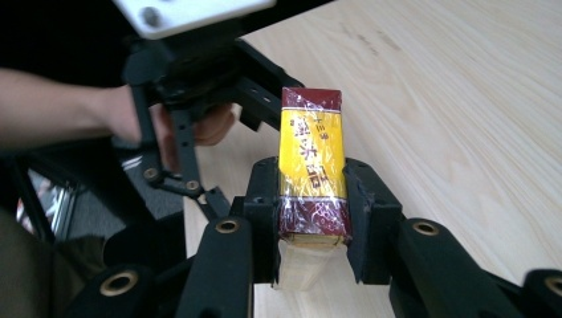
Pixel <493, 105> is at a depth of 27.3 cm.
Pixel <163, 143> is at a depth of 17.5 cm.
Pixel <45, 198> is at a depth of 129.5 cm.
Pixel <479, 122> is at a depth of 26.6 cm.
